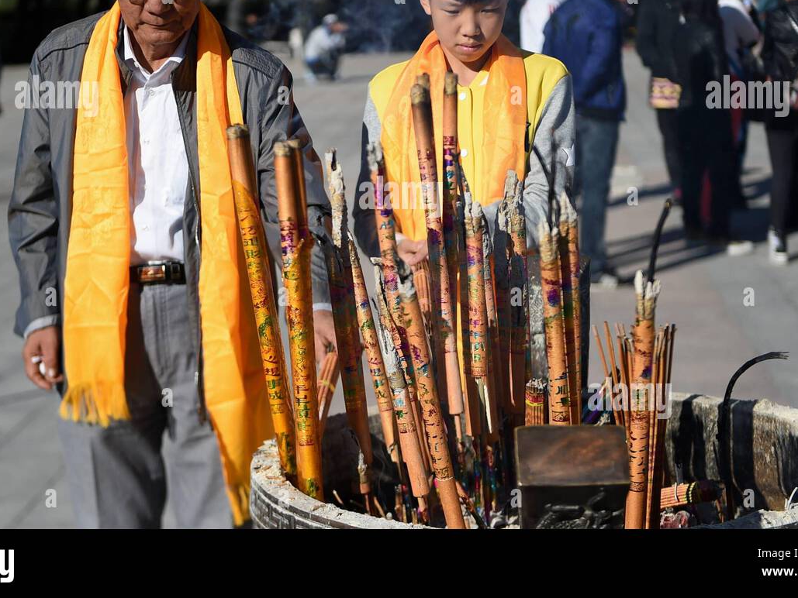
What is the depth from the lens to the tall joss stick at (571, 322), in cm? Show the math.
Opposite edges: (565, 194), (579, 422)
True span across the line of sight ≈ 33.4 cm
Span in the image = √((579 − 565)² + (422 − 194)²) = 228 px
Focal length ≈ 1190 px
Depth = focal length × true span / span in the image = 1190 × 33.4 / 228 = 174.3 cm
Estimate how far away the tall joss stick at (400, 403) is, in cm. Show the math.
Opposite edges: (374, 260), (425, 514)
True span across the line of sight ≈ 38.3 cm
Span in the image = √((425 − 374)² + (514 − 260)²) = 259 px
Depth = focal length × true span / span in the image = 1190 × 38.3 / 259 = 176.0 cm
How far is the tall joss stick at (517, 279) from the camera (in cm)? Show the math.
Opposite edges: (510, 173), (521, 414)
True span across the line of sight ≈ 37.8 cm
Span in the image = √((521 − 510)² + (414 − 173)²) = 241 px
Depth = focal length × true span / span in the image = 1190 × 37.8 / 241 = 186.6 cm
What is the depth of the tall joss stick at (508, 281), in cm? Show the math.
Opposite edges: (511, 171), (509, 413)
True span across the line of sight ≈ 37.9 cm
Span in the image = √((511 − 509)² + (413 − 171)²) = 242 px
Depth = focal length × true span / span in the image = 1190 × 37.9 / 242 = 186.4 cm
